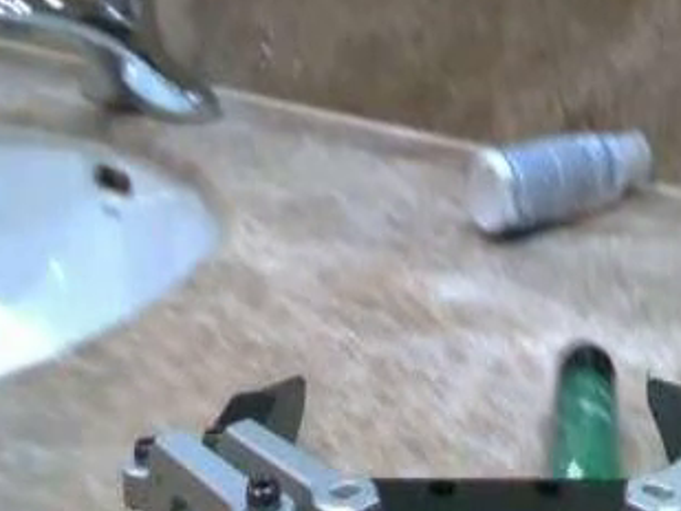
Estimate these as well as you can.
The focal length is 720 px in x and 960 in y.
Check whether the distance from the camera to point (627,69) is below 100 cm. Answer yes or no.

yes

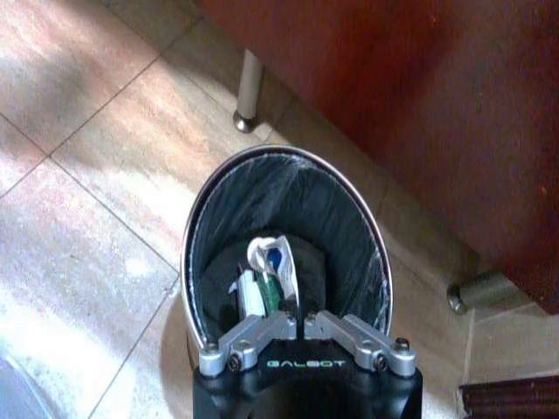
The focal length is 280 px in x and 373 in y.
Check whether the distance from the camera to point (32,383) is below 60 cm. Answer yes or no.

yes

